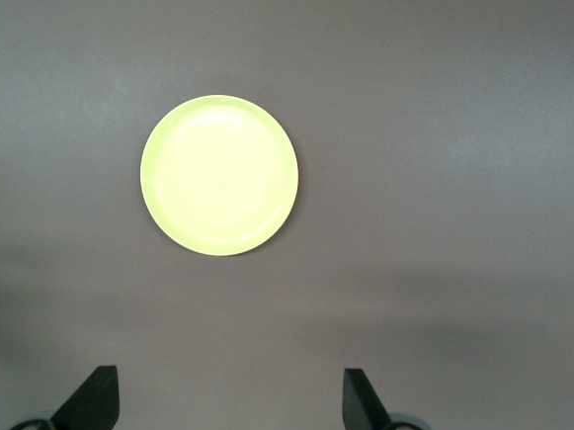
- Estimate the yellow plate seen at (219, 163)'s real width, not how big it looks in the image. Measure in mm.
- 185 millimeters
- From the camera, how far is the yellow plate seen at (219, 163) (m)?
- 0.452 meters
